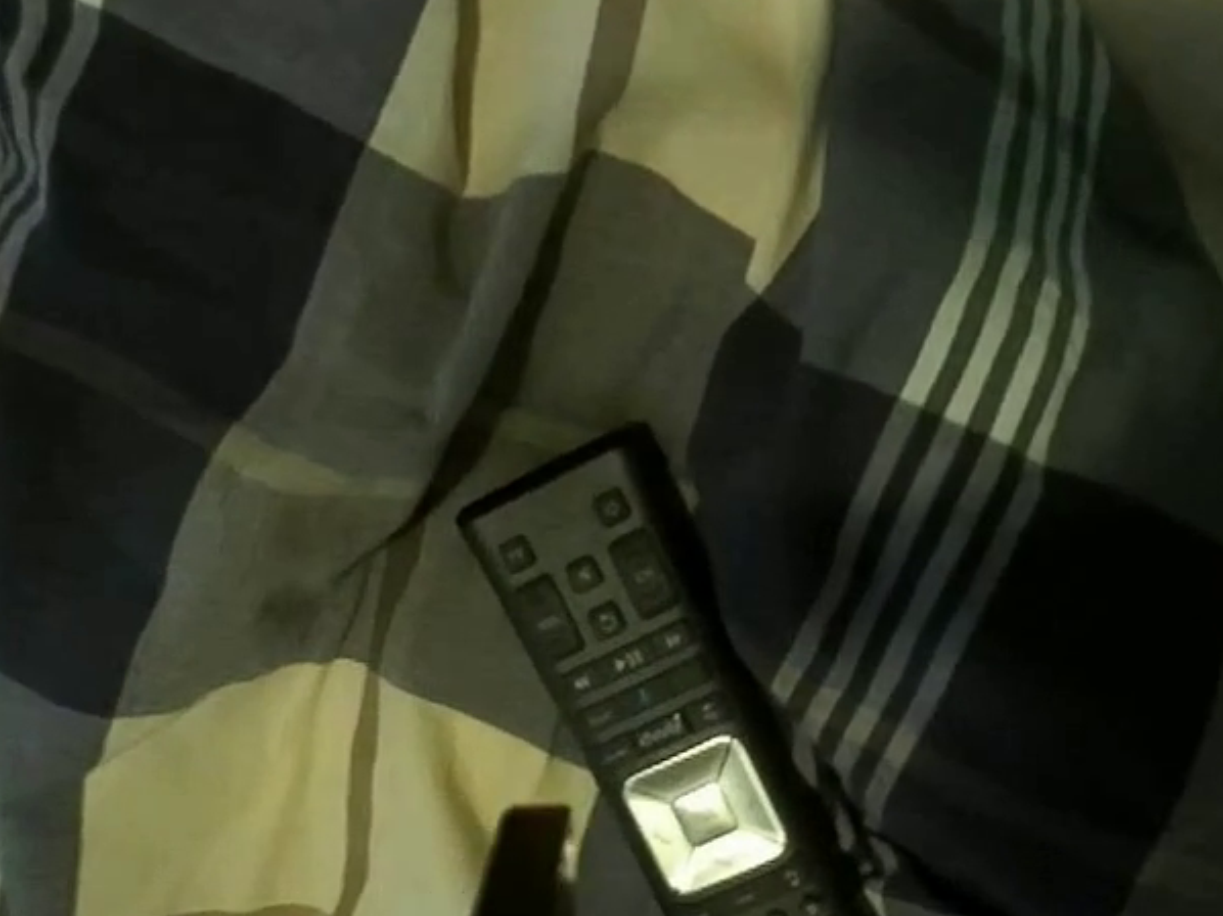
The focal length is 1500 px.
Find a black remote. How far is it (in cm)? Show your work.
Position in the image: (579, 532)
Edges: (632, 836), (787, 757)
Span in pixels = sqrt((787 - 632)^2 + (836 - 757)^2) = 174 px
Real span: about 4.4 cm
Depth = focal length * real span / span in pixels = 1500 * 4.4 / 174 = 37.9 cm
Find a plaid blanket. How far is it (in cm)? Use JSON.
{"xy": [15, 262], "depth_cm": 32.8}
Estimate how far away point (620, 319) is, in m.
0.337
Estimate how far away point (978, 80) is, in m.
0.318
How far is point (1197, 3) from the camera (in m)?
0.378
